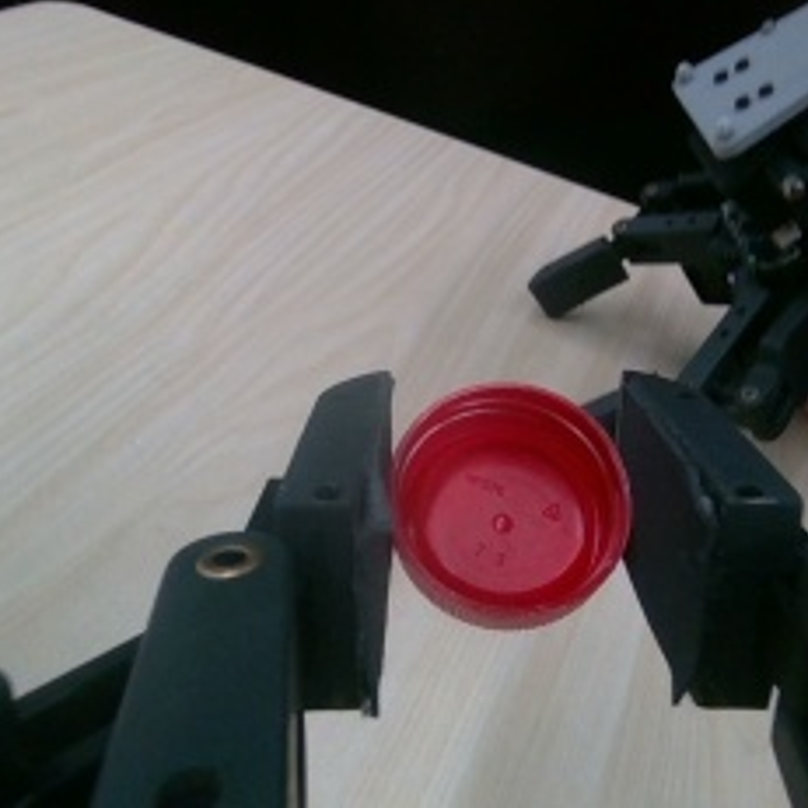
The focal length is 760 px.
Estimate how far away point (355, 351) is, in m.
0.30
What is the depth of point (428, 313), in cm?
33.2
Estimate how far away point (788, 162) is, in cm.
23.5
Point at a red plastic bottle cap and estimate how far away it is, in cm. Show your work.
Position in the image: (505, 505)
Edges: (514, 383), (514, 627)
Size in pixels = 627 − 383 = 244 px
Actual size ≈ 3.0 cm
Depth = focal length × actual size / size in pixels = 760 × 3.0 / 244 = 9.3 cm
